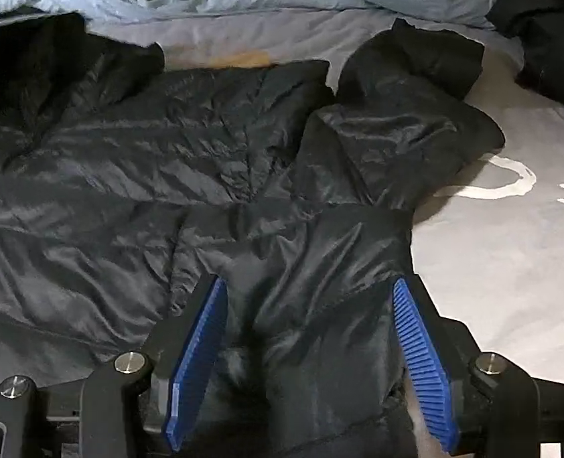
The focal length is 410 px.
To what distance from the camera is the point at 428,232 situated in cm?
25.4

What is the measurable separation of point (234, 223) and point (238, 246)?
14 mm

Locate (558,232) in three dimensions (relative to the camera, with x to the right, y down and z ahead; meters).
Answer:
(0.196, 0.008, 0.246)

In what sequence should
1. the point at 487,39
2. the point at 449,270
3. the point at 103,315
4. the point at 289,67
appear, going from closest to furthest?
the point at 103,315
the point at 449,270
the point at 289,67
the point at 487,39

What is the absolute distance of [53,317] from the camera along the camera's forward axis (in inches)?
5.84

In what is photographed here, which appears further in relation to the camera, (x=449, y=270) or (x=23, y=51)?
(x=23, y=51)

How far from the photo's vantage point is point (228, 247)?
174 mm

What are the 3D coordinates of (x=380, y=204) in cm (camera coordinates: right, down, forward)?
(5.3, -1.3, 22.1)

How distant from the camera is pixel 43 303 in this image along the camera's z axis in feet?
0.490

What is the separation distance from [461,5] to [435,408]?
2.368 ft

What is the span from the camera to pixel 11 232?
0.548 ft

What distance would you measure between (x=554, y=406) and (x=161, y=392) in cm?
7.8

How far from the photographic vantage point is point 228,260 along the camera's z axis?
6.69 inches

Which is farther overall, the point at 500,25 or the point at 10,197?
the point at 500,25

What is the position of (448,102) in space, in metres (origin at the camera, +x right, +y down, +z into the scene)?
(0.123, -0.092, 0.277)

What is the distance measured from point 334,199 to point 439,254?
0.080 meters

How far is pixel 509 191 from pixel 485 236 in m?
0.061

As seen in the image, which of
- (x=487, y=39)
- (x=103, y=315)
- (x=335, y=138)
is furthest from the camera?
(x=487, y=39)

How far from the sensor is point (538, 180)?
29.1 centimetres

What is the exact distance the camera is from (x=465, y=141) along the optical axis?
263mm

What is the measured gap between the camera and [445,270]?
0.231 meters

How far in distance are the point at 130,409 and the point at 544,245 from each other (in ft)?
0.875
